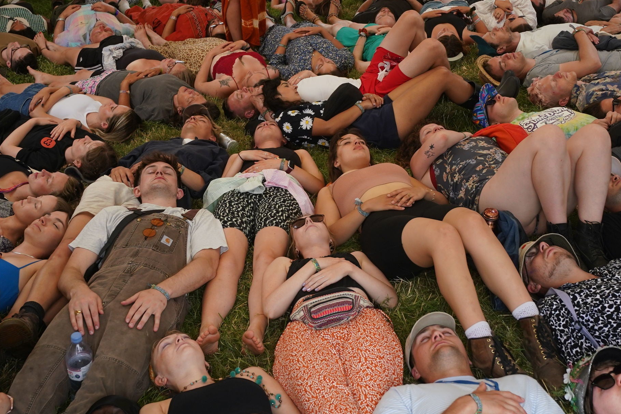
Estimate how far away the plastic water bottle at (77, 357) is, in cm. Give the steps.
Edges: (78, 331), (72, 390)
Actual span: about 26.7 cm
Span in pixels = sqrt((78 - 72)^2 + (390 - 331)^2) = 59 px
Focal length: about 690 px
Distance from the camera = focal length * actual span / span in pixels = 690 * 26.7 / 59 = 312.3 cm
